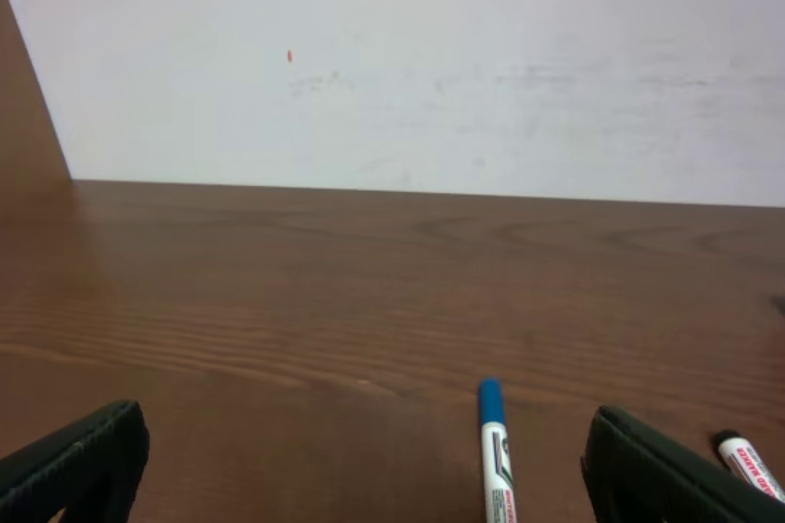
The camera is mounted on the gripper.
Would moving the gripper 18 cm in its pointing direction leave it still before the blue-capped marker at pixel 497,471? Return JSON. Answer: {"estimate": false}
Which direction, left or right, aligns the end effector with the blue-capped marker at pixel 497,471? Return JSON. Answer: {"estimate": "right"}
